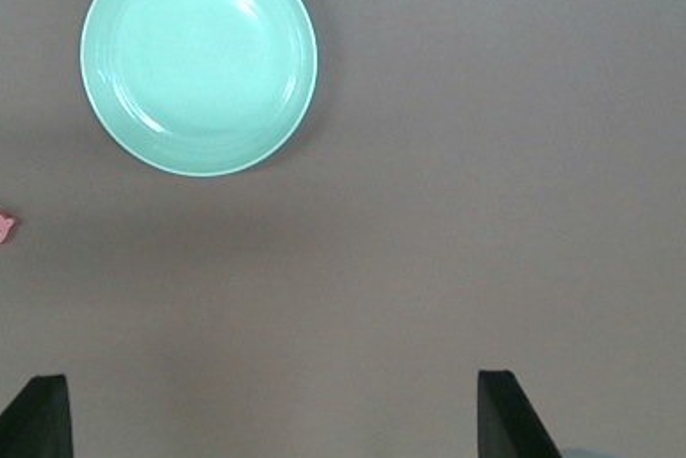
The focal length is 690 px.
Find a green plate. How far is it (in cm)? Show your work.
Location: (198, 36)
Endpoints: (81, 57), (316, 57)
Apparent span = 316 - 81 = 235 px
Physical span ≈ 19.7 cm
Depth = focal length × physical span / apparent span = 690 × 19.7 / 235 = 57.8 cm
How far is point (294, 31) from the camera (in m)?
0.586
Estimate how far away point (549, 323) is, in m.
0.639
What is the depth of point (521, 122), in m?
0.607
